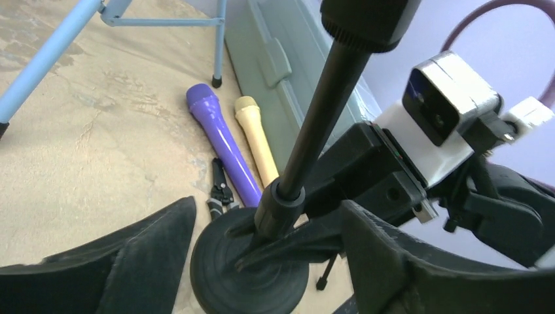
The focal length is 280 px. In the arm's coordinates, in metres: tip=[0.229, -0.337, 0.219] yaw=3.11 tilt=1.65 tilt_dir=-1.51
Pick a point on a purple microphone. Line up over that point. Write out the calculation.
Purple microphone: pixel (203, 101)
Spot straight below the gripper: (267, 204)
Gap right in the image ≈ 0.000 m
Gap up in the image ≈ 0.291 m
Image right, in the arm's axes = (cos(yaw), sin(yaw)) = (cos(3.11), sin(3.11)) = (-1.000, 0.032)
Image up, in the arm's axes = (-sin(yaw), cos(yaw)) = (-0.032, -1.000)
Move = gap right × image right + gap up × image up = 0.000 × (-1.000, 0.032) + 0.291 × (-0.032, -1.000) = (-0.009, -0.291) m
Goal = tip + move = (0.229, -0.337) + (-0.009, -0.291) = (0.220, -0.628) m
Distance to move = √((-0.009)² + (-0.291)²) = 0.291 m
Lined up before moving (within 0.02 m)? 0.291 ≥ 0.02, so no
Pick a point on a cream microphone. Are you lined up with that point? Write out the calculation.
Cream microphone: pixel (247, 110)
Spot straight below the gripper: (267, 204)
Gap right in the image ≈ 0.085 m, ignoring height (the point only appears left of the landing spot because of the viewpoint)
Gap up in the image ≈ 0.364 m
Image right, in the arm's axes = (cos(yaw), sin(yaw)) = (cos(3.11), sin(3.11)) = (-1.000, 0.032)
Image up, in the arm's axes = (-sin(yaw), cos(yaw)) = (-0.032, -1.000)
Move = gap right × image right + gap up × image up = 0.085 × (-1.000, 0.032) + 0.364 × (-0.032, -1.000) = (-0.097, -0.361) m
Goal = tip + move = (0.229, -0.337) + (-0.097, -0.361) = (0.132, -0.698) m
Distance to move = √((-0.097)² + (-0.361)²) = 0.374 m
Lined up (within 0.02 m)? 0.374 ≥ 0.02, so no
